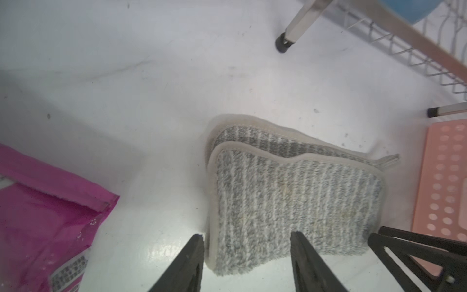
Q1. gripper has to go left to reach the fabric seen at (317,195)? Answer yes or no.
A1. no

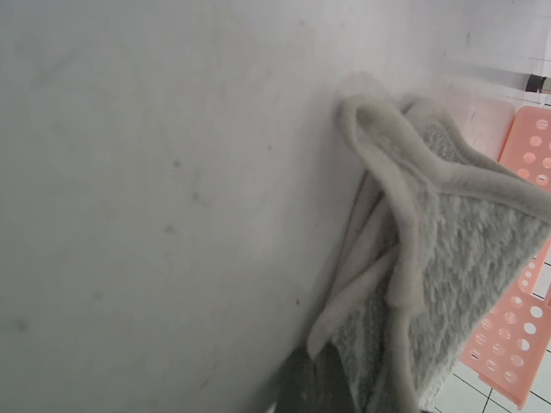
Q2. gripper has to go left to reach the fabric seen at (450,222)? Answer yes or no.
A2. no

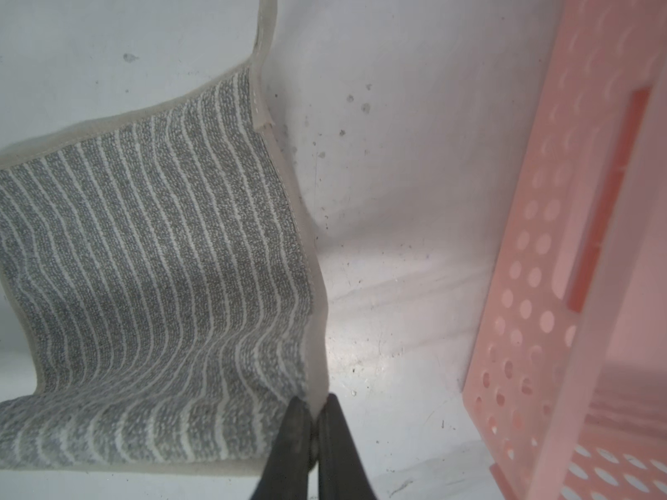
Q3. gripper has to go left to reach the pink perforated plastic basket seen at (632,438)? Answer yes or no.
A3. no

